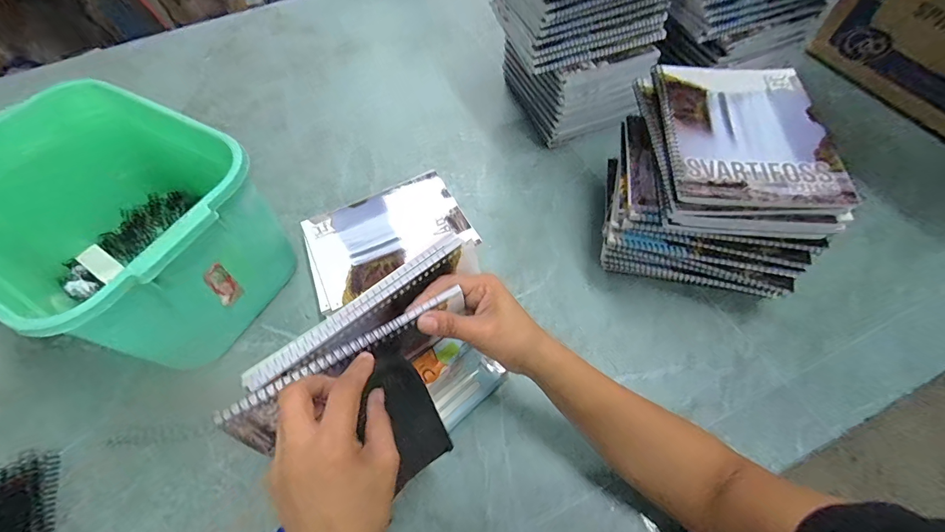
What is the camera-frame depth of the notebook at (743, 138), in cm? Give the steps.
Edge pixels: (652, 72), (856, 204)
Actual size across the line of sight ≈ 24.0 cm
Size in the image = √((856 − 652)² + (204 − 72)²) = 243 px
Focal length ≈ 400 px
Distance from the camera = focal length × actual size / size in the image = 400 × 24.0 / 243 = 39.5 cm
